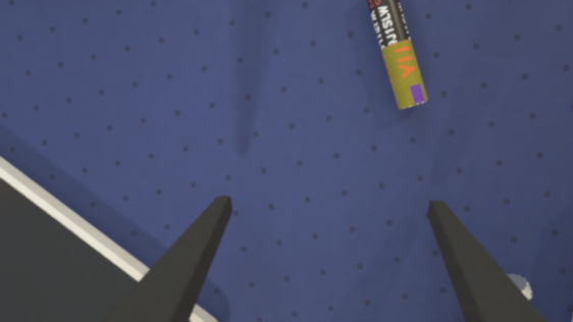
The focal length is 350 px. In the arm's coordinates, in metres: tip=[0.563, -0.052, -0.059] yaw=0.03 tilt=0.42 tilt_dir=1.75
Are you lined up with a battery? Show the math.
Battery: pixel (395, 44)
Where the gripper would land: (331, 198)
Error right in the picture ≈ 0.022 m
Error up in the picture ≈ 0.056 m
Picture right, in the arm's axes = (cos(yaw), sin(yaw)) = (cos(0.03), sin(0.03)) = (1.000, 0.030)
Picture up, in the arm's axes = (-sin(yaw), cos(yaw)) = (-0.030, 1.000)
Move = error right * picture right + error up * picture up = 0.022 * (1.000, 0.030) + 0.056 * (-0.030, 1.000) = (0.020, 0.057) m
New position = tip + move = (0.563, -0.052) + (0.020, 0.057) = (0.583, 0.005) m
Distance to move = sqrt(0.020^2 + 0.057^2) = 0.060 m
Lined up (within 0.02 m)? 0.060 >= 0.02, so no
